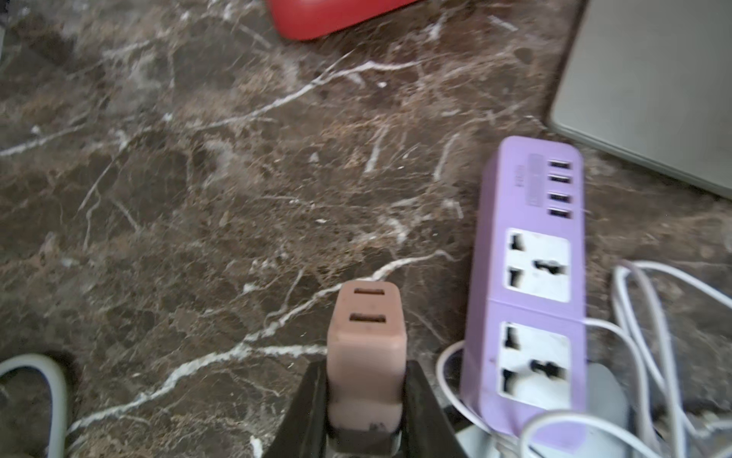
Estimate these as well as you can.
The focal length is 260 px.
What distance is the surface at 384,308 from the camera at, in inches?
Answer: 3.7 inches
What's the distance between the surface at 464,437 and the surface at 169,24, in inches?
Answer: 15.8 inches
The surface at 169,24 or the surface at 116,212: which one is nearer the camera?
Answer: The surface at 116,212
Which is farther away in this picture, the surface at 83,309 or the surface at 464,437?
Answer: The surface at 83,309
